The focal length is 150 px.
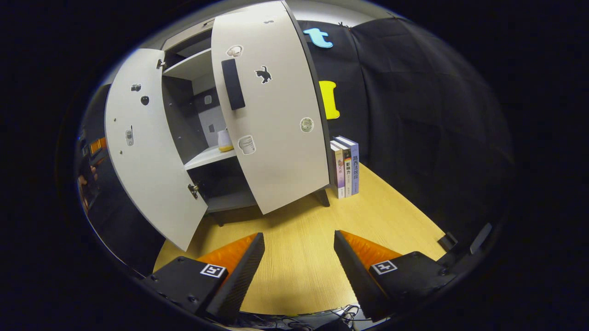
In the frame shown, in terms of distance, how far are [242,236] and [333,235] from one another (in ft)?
1.106

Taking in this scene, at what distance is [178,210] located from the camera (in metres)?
0.322

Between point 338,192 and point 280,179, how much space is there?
0.297 meters

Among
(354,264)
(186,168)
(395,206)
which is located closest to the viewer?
(354,264)

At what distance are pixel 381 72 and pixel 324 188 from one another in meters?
0.921

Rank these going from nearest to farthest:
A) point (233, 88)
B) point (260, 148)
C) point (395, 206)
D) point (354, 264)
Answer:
point (354, 264)
point (233, 88)
point (260, 148)
point (395, 206)

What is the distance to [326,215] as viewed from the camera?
0.526m

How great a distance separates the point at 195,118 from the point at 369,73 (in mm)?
1127

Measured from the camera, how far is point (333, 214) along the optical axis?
528 mm

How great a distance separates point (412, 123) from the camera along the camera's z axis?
61.8 cm

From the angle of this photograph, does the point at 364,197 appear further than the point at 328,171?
Yes

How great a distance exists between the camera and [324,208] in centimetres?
56.6

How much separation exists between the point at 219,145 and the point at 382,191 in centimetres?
69.8

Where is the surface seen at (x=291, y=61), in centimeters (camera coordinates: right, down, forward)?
(-1.0, -33.5, 29.9)

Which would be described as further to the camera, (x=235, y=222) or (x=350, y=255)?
(x=235, y=222)

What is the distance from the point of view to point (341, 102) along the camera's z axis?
2.708ft

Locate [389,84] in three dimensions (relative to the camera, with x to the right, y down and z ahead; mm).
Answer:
(597, -608, 633)

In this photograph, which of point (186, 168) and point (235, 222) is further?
point (235, 222)

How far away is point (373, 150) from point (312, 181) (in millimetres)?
799

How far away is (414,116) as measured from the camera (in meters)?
0.586

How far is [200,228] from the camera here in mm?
531

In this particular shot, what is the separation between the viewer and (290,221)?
1.744ft

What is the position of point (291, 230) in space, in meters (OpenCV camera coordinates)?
(-0.013, 0.251, 0.490)
